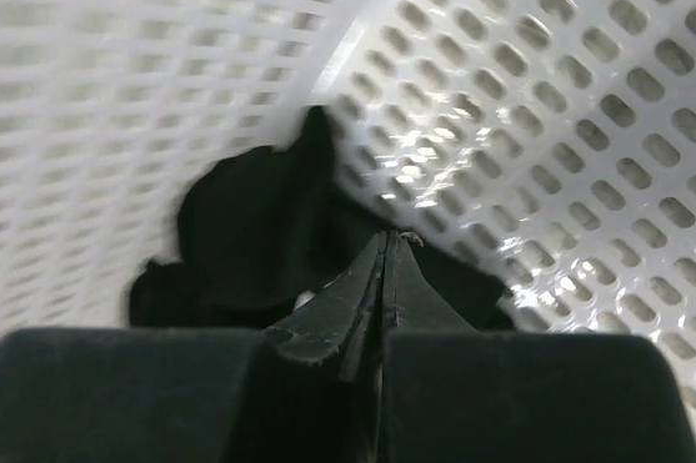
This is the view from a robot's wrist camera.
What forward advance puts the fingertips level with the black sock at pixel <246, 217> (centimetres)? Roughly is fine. 2 centimetres
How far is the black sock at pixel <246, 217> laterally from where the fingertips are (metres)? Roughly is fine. Left 0.05 metres
